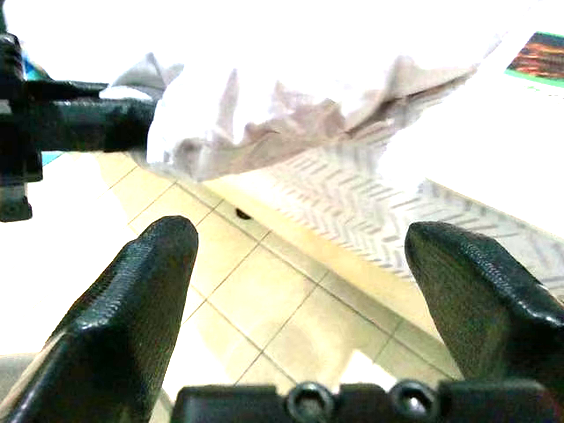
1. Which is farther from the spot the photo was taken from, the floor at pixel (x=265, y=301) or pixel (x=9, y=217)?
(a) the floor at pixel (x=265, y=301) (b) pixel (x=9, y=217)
(a)
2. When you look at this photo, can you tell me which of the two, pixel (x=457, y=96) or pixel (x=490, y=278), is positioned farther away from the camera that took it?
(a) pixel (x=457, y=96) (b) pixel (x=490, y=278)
(a)
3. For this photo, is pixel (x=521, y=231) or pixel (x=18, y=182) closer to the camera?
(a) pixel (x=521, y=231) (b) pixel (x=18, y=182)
(b)
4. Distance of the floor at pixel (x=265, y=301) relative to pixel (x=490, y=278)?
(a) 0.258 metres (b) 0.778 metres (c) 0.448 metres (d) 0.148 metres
(b)
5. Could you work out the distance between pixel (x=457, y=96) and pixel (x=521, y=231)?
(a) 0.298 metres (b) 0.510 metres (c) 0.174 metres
(c)
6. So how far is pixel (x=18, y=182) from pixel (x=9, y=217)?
0.023 metres
